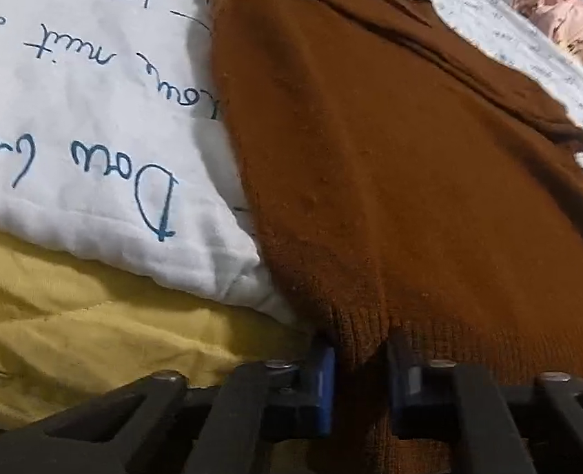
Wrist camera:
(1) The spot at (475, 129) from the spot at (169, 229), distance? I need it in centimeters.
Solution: Roughly 26.3cm.
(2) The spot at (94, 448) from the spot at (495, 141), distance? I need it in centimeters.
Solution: Roughly 33.3cm.
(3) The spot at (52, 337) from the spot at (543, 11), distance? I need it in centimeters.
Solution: Roughly 142.3cm.
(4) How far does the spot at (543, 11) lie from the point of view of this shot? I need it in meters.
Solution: Roughly 1.166m.
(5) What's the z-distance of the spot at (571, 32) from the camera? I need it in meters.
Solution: Roughly 1.181m.
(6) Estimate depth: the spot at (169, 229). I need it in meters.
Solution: Roughly 0.137m.
